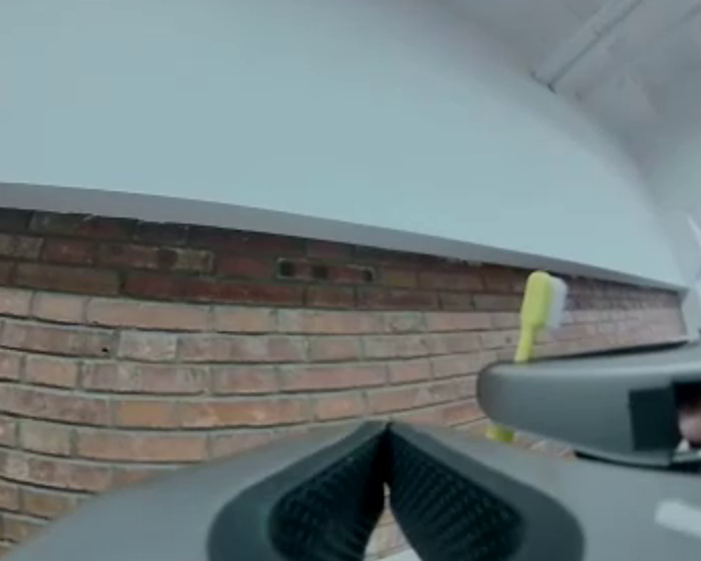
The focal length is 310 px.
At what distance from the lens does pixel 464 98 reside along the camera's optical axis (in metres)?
0.949

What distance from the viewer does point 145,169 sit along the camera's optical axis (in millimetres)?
455

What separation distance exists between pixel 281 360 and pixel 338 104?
1.957 feet

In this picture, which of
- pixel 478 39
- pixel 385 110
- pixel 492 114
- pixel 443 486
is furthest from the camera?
pixel 478 39

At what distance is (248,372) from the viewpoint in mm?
549

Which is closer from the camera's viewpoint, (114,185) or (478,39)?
(114,185)

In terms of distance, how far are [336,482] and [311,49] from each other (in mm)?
943

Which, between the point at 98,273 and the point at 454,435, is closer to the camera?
the point at 454,435

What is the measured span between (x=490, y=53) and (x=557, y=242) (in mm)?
1146

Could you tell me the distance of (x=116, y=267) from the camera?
0.514m

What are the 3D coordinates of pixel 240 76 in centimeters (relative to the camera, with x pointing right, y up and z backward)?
(-25.3, 45.4, -59.3)

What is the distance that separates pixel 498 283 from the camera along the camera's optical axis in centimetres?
88.0

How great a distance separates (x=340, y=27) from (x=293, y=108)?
48.1 cm

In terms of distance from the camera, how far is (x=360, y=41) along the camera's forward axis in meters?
0.819

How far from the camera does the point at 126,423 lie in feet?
1.448

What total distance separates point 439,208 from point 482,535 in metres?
0.697

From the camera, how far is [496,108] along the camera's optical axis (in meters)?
1.031

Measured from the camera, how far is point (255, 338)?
57.5cm

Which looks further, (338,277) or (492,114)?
(492,114)

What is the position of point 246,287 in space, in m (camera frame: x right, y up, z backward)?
(-0.207, -0.015, -0.600)

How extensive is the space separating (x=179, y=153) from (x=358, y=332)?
0.496m

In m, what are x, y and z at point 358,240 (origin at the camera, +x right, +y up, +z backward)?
(0.017, 0.087, -0.665)

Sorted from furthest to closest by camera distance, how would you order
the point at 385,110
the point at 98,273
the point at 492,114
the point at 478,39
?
the point at 478,39, the point at 492,114, the point at 385,110, the point at 98,273
